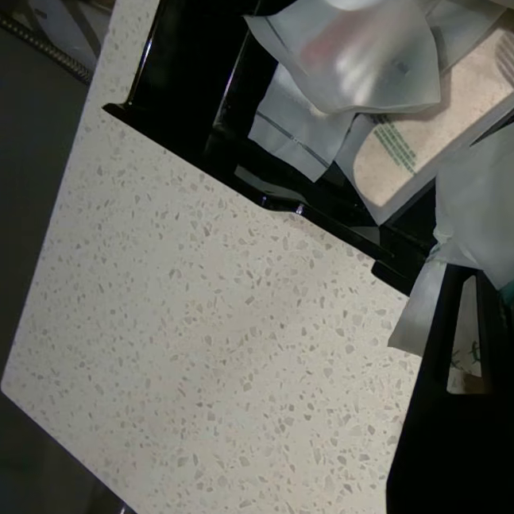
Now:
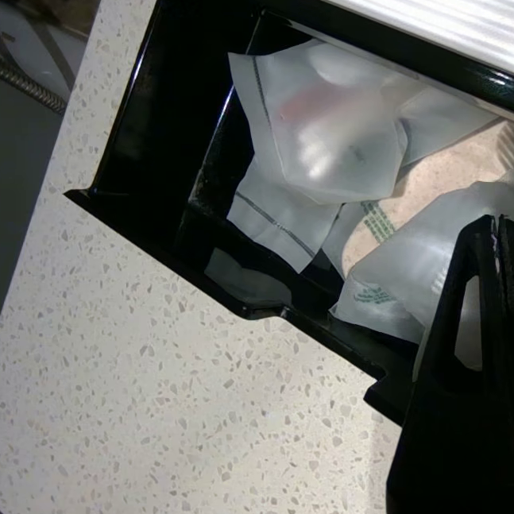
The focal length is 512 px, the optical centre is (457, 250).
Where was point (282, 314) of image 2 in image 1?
[298, 209]
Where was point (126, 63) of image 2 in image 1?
[153, 7]
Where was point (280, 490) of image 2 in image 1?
[297, 397]
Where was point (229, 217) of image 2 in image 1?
[251, 136]
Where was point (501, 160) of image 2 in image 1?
[500, 68]
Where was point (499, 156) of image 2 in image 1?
[497, 63]
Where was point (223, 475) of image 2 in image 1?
[245, 386]
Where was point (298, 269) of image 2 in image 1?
[313, 179]
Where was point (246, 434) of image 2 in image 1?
[266, 346]
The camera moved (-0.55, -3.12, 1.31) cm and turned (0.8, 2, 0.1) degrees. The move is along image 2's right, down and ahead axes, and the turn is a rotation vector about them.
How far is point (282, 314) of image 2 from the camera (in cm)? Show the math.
In image 1: (298, 209)
Lens distortion: small
With the camera's turn undone = (298, 209) rotated by (-0.8, -2, -0.1) degrees = (278, 216)
Parallax in y = 216 - 314 = -98 px
Pixels from centre = 216 - 250 = -34 px
Depth = (focal length * move down - pixels from centre * move ahead) / parallax = (512 * (-3.12) - (-34) * 1.31) / (-98) = (-1597.44 - (-44.54)) / (-98) = -1552.9 / (-98) = 15.8 cm
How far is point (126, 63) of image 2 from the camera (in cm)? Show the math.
In image 1: (153, 7)
Lens distortion: small
With the camera's turn undone = (153, 7) rotated by (-0.8, -2, -0.1) degrees = (130, 11)
Parallax in y = 11 - 63 = -52 px
Pixels from centre = 11 - 250 = -239 px
Depth = (focal length * move down - pixels from centre * move ahead) / parallax = (512 * (-3.12) - (-239) * 1.31) / (-52) = (-1597.44 - (-313.09)) / (-52) = -1284.35 / (-52) = 24.7 cm
